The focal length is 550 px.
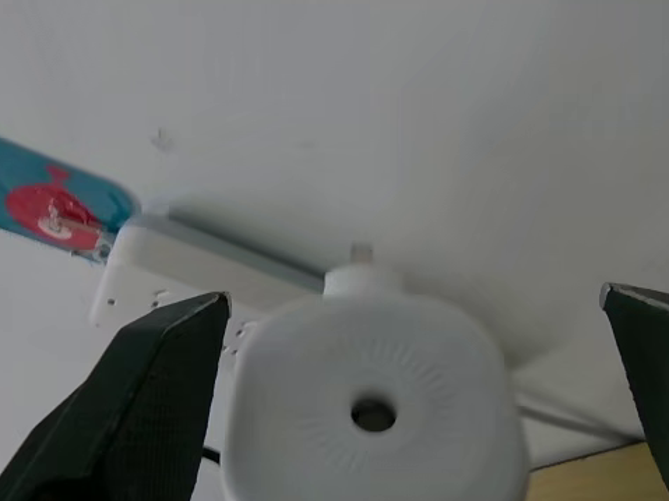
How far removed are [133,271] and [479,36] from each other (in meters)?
0.16

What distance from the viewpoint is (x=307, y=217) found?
0.23 m

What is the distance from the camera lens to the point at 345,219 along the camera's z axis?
0.23 meters

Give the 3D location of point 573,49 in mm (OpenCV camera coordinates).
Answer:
(71, -59, 155)

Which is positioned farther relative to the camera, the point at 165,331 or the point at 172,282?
the point at 172,282

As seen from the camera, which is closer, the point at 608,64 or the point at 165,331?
the point at 165,331

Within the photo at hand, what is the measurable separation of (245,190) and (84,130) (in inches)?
2.51

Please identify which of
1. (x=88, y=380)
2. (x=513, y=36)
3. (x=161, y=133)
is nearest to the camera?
(x=88, y=380)

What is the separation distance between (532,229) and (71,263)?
0.22 metres

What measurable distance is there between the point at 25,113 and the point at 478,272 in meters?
0.19

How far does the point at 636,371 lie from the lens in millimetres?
89

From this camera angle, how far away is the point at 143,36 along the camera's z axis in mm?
176

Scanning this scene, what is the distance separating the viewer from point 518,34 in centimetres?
15.5

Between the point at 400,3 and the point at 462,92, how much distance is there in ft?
0.12

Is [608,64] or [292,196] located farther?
[292,196]

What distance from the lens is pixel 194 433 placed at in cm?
8.5

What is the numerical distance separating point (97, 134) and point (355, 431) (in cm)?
17.0

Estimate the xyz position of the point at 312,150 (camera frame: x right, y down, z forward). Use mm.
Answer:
(-8, -37, 202)

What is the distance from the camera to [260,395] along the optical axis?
0.320 feet

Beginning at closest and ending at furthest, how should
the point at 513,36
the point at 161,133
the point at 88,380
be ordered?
the point at 88,380 → the point at 513,36 → the point at 161,133

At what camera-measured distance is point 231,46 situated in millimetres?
174

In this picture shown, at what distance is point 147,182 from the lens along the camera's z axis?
23.1 cm

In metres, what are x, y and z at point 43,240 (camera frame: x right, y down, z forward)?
(-0.136, -0.005, 0.263)
